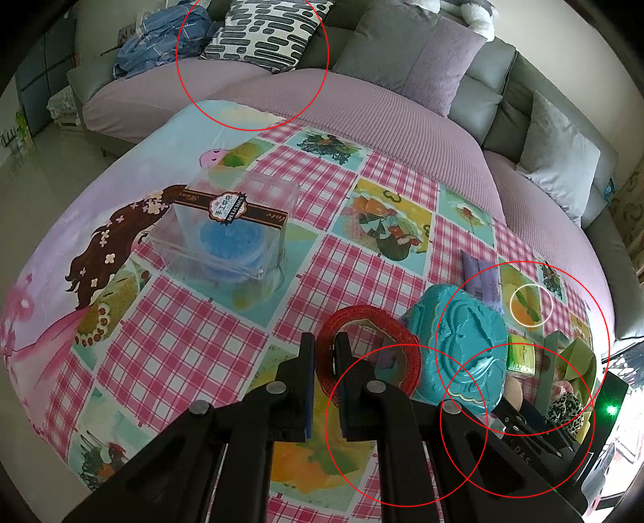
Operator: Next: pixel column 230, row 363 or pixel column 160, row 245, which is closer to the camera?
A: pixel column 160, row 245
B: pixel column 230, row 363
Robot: A
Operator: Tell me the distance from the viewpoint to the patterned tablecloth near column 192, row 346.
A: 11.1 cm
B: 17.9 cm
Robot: B
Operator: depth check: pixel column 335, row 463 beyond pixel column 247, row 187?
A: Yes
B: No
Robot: B
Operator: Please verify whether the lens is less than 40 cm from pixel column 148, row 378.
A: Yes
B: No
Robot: A
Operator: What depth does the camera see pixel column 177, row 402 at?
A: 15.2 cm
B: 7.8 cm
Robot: A
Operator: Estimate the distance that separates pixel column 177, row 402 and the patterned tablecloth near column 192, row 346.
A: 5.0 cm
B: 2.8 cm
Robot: A
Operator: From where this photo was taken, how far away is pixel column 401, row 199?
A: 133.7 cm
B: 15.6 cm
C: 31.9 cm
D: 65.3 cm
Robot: C
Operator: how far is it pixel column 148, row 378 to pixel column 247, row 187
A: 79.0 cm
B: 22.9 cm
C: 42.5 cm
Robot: B
